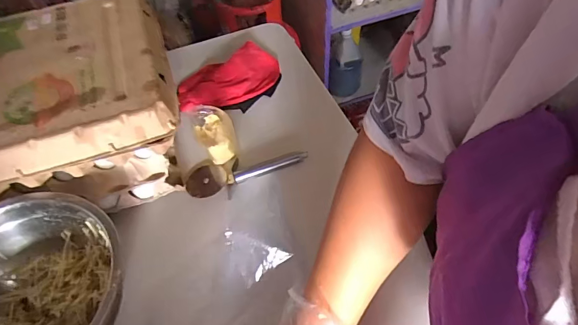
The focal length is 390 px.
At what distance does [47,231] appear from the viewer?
1.542 ft

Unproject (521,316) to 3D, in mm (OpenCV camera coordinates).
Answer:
(84, 55, 139)

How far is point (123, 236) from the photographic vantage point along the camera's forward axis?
0.49 metres

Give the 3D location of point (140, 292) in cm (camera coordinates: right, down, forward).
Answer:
(-17.6, 15.3, 45.5)

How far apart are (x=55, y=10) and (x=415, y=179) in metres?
0.55

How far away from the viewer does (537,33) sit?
0.17 metres

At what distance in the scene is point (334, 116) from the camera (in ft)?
2.07

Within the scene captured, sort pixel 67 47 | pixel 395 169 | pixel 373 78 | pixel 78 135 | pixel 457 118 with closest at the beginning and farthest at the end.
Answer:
pixel 457 118 → pixel 395 169 → pixel 78 135 → pixel 67 47 → pixel 373 78

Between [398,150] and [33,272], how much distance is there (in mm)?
460

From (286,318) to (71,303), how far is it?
0.25 meters

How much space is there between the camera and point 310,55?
1553 millimetres

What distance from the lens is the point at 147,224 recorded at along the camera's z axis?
0.51m

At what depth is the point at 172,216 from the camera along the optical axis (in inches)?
20.62

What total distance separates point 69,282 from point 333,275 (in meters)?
0.32

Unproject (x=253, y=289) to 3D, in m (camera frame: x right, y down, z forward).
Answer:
(-0.042, 0.150, 0.454)

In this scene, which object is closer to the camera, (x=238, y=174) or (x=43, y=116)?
(x=43, y=116)

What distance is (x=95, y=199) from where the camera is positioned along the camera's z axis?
1.632ft

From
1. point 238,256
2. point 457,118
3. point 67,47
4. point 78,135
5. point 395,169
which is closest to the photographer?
point 457,118

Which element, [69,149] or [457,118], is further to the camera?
[69,149]

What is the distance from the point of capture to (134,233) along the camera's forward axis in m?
0.50

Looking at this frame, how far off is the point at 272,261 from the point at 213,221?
0.12m

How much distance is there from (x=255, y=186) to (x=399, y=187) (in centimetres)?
25.8

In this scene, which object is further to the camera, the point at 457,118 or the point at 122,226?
the point at 122,226
